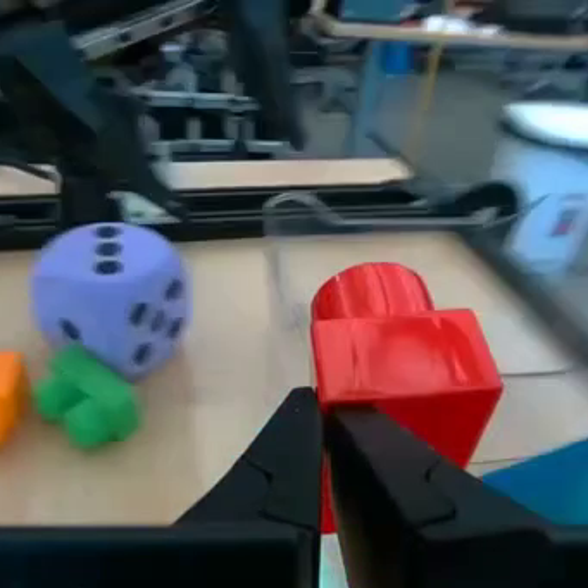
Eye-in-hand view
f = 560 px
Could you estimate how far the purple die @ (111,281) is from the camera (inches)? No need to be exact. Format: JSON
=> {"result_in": 13}
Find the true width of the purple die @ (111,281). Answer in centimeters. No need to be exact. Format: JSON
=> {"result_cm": 10}
